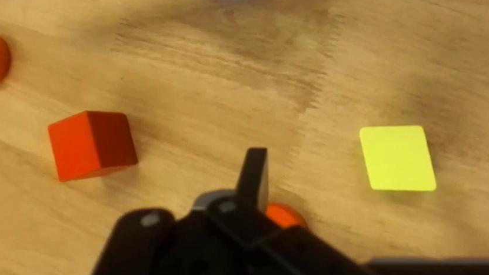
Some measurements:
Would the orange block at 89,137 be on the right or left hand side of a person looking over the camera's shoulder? left
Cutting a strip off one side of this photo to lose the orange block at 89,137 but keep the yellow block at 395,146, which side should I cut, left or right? left
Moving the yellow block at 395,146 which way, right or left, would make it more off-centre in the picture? right
